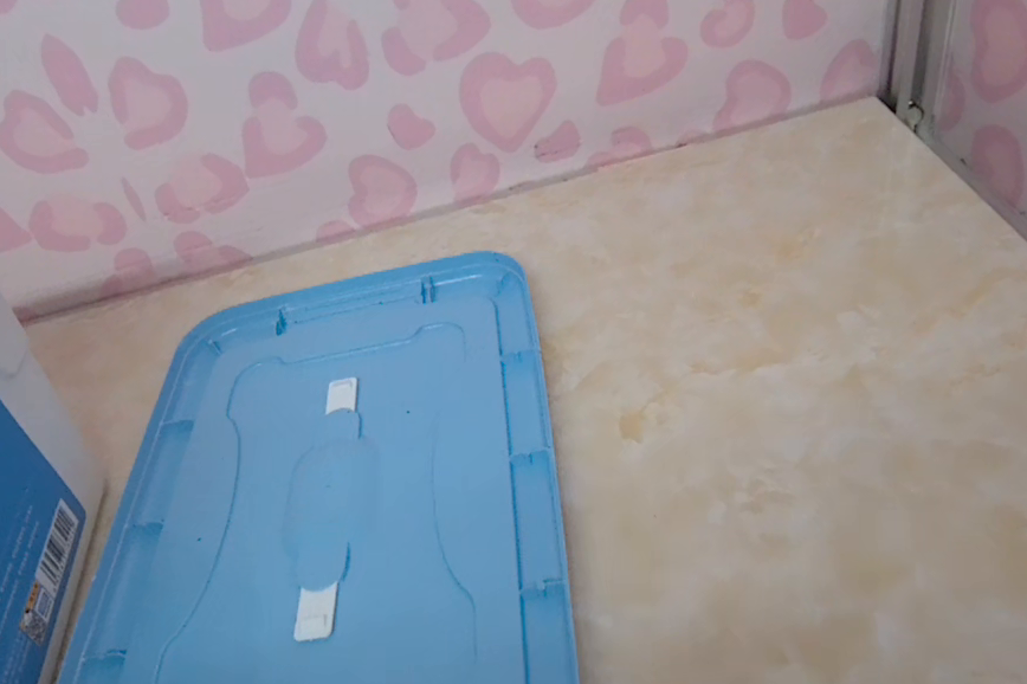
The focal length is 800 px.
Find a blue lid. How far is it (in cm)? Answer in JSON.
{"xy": [323, 621], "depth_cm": 37.8}
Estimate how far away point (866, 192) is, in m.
0.509
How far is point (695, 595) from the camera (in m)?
0.349
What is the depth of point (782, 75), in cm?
60.9
